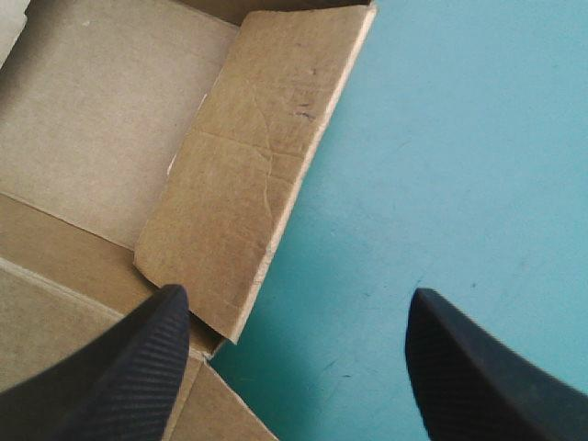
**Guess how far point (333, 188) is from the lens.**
12.5 inches

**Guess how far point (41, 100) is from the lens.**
12.4 inches

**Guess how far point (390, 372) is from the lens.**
12.2 inches

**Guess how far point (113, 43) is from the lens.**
12.5 inches

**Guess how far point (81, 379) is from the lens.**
2.9 inches

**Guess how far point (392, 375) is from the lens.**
12.2 inches

